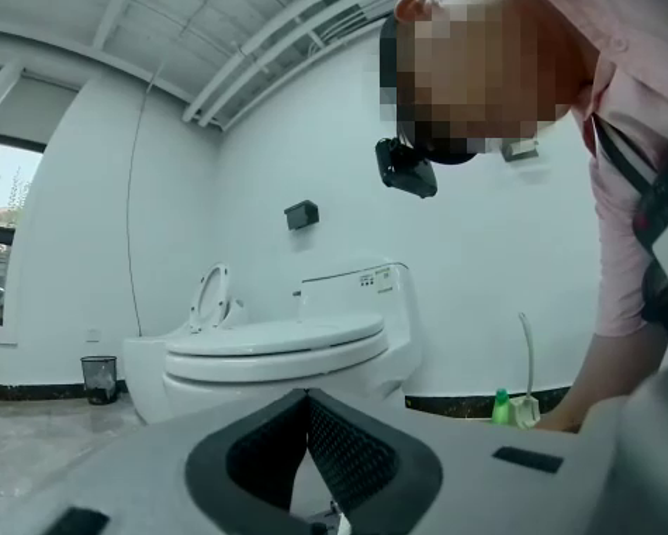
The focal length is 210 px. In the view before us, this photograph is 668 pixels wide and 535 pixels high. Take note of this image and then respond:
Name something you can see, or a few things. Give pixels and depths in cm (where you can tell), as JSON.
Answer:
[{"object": "small waste bin", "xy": [97, 376]}, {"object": "toilet", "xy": [274, 348], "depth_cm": 21.6}]

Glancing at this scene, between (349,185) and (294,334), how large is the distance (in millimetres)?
1041

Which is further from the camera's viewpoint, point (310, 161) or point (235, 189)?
point (235, 189)

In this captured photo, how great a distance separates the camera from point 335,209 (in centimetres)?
116.4

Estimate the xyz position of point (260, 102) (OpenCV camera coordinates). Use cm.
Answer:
(-69.1, -172.1, 182.1)

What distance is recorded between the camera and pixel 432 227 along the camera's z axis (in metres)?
0.90

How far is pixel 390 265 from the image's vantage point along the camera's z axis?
641 mm

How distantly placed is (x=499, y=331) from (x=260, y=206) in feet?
5.16

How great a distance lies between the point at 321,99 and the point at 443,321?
65.23 inches

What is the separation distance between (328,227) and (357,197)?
0.730 ft

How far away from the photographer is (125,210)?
3.707 feet

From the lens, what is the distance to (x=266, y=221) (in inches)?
56.19

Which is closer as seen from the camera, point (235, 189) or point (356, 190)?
point (356, 190)

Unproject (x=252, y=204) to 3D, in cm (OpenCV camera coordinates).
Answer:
(-62.0, -49.6, 154.2)

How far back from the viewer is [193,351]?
0.19m

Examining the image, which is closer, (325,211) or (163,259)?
(325,211)

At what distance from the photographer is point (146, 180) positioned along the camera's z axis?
130.2 centimetres

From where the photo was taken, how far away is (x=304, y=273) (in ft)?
3.92
